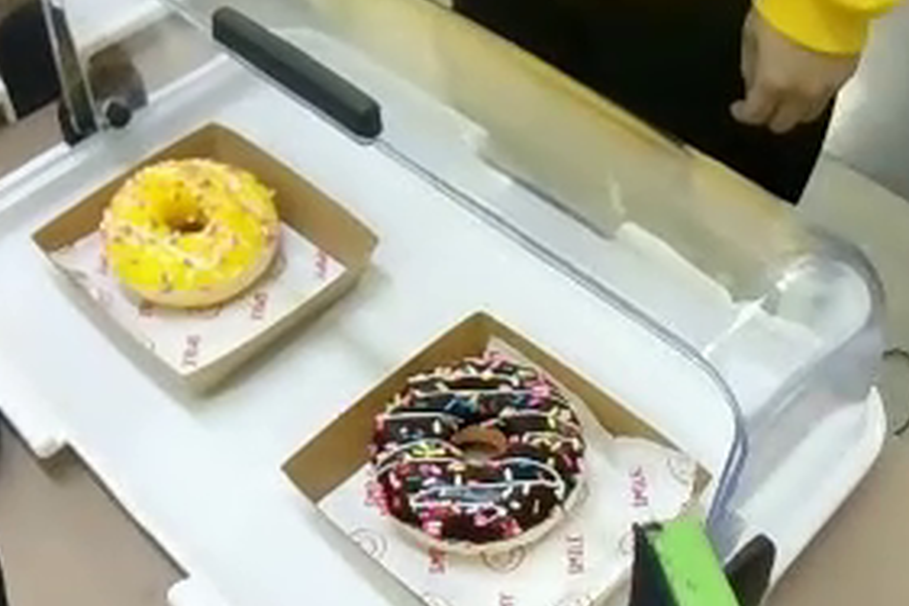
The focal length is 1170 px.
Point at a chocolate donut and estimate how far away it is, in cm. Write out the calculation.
Location: (478, 443)
Endpoints: (372, 452), (585, 452)
Span in the image = 585 − 372 = 213 px
True span ≈ 9.2 cm
Depth = focal length × true span ÷ span in the image = 1170 × 9.2 ÷ 213 = 50.5 cm
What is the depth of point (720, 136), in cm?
97.0
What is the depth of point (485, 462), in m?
0.48
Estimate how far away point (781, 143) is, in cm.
96.5
